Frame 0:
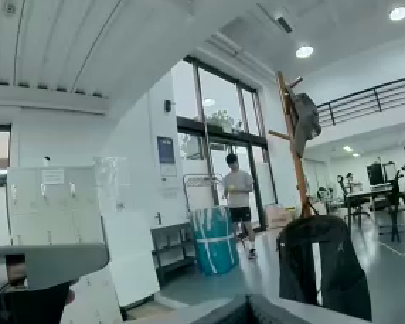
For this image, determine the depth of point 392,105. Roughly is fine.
around 14 feet
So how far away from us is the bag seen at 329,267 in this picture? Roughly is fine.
around 2 feet
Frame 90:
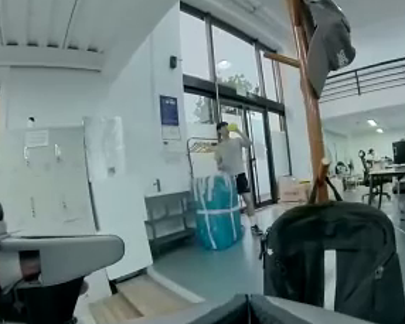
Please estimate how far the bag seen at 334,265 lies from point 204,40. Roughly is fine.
around 15 feet
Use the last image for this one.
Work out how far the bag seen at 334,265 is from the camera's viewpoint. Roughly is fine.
around 1 foot
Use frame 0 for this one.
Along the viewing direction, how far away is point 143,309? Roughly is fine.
around 7 feet
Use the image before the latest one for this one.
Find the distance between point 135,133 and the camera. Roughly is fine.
around 11 feet
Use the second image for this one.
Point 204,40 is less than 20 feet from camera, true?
yes
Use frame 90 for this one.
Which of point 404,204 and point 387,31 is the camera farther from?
point 387,31
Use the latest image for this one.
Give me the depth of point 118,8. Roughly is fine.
around 6 feet
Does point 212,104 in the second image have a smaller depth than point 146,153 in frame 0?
no
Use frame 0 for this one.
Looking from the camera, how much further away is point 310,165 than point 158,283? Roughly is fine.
around 12 feet
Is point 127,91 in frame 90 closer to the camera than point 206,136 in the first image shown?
yes
